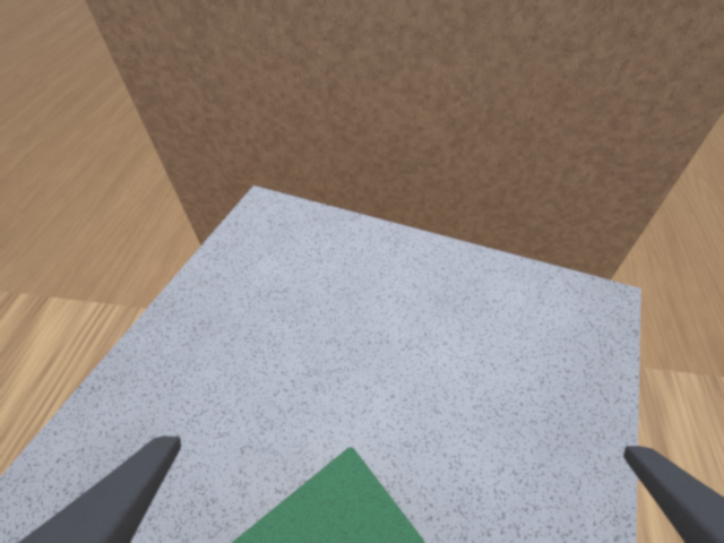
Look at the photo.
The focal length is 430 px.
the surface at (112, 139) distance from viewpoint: 2.14 meters
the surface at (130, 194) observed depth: 1.87 meters
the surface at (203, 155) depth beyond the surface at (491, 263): 0.27 meters
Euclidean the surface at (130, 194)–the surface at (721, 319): 2.26 meters
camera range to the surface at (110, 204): 1.83 meters
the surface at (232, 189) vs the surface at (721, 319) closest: The surface at (232, 189)
